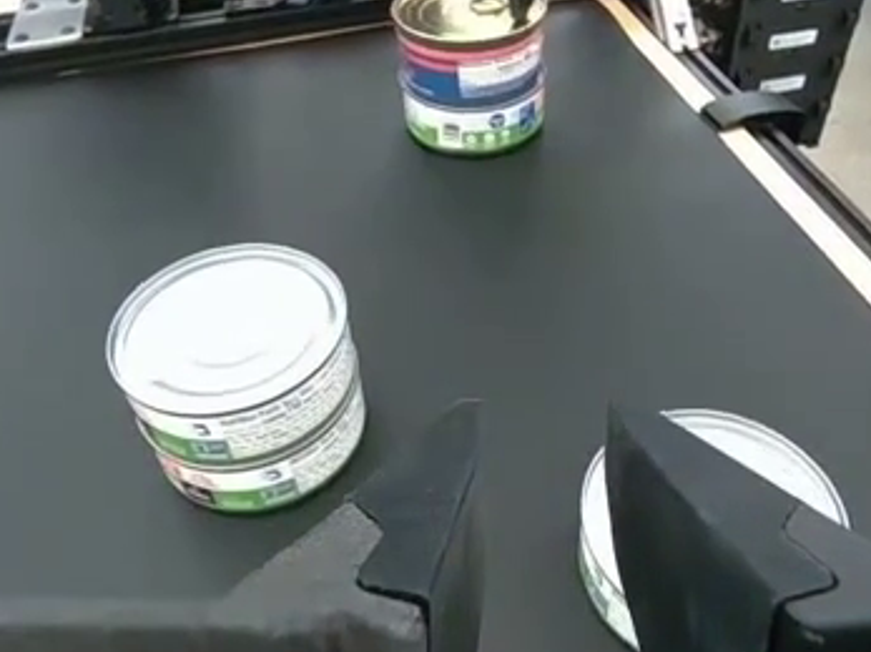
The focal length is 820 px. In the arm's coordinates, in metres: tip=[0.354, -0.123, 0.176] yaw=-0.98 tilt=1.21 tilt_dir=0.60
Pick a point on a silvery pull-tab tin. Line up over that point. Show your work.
Silvery pull-tab tin: at (473, 61)
Where the gripper would land: below the picture
Gap right in the picture ≈ -0.014 m
Gap up in the picture ≈ 0.343 m
Picture right, in the arm's axes = (cos(yaw), sin(yaw)) = (cos(-0.98), sin(-0.98)) = (0.557, -0.830)
Picture up, in the arm's axes = (-sin(yaw), cos(yaw)) = (0.830, 0.557)
Move = gap right × picture right + gap up × picture up = -0.014 × (0.557, -0.830) + 0.343 × (0.830, 0.557) = (0.277, 0.203) m
Target = tip + move = (0.354, -0.123) + (0.277, 0.203) = (0.631, 0.080) m
Length of the move = √(0.277² + 0.203²) = 0.343 m
Already lined up (within 0.02 m)? 0.343 ≥ 0.02, so no
